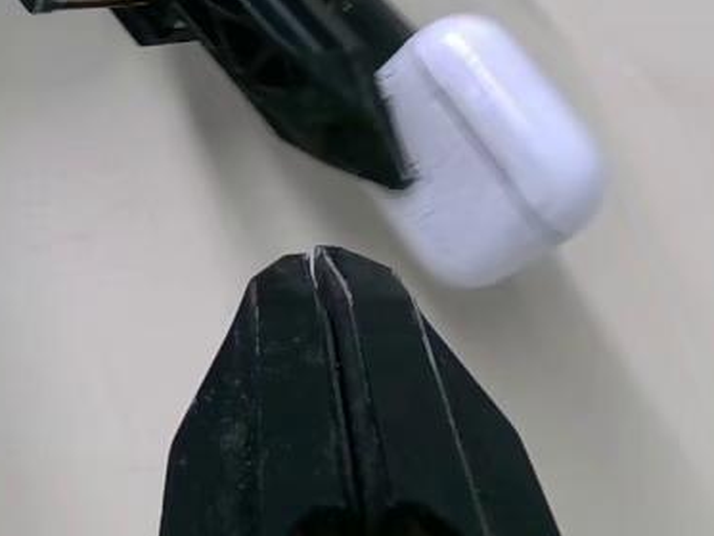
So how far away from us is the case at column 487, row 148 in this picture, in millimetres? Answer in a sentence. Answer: From the viewpoint of this photo, the case at column 487, row 148 is 137mm away.
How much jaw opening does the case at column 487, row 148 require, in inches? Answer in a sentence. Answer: The case at column 487, row 148 measures 1.5in across.
